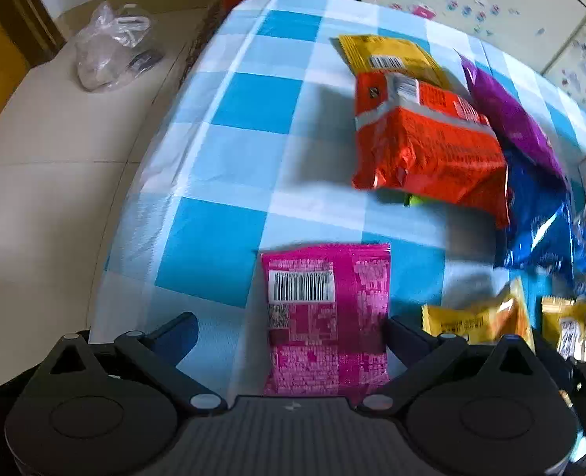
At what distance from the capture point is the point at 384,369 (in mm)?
132

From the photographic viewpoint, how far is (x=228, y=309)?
14.8cm

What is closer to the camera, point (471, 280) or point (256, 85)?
point (471, 280)

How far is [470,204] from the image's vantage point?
144 mm

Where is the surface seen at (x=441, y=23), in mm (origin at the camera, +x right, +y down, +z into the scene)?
(170, -250, 235)

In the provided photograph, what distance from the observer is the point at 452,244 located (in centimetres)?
16.1

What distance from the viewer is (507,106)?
0.13 m

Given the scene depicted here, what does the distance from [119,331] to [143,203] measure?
8.0 cm

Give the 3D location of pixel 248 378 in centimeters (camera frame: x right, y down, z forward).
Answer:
(-2.3, 7.3, 13.8)

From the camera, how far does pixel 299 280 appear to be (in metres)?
0.14

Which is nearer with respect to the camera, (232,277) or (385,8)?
(232,277)

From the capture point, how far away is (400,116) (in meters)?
0.13

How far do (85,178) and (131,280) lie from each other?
0.48 meters

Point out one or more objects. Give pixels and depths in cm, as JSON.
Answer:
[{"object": "pink snack packet", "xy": [328, 317], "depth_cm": 13.9}, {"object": "blue checked tablecloth", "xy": [239, 145], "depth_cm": 17.7}, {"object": "plastic bag", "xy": [109, 46], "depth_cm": 42.7}]

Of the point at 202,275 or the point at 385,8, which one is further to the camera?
the point at 385,8

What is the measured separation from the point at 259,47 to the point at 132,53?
517 mm

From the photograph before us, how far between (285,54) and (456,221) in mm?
182

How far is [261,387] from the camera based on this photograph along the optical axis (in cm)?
13.7
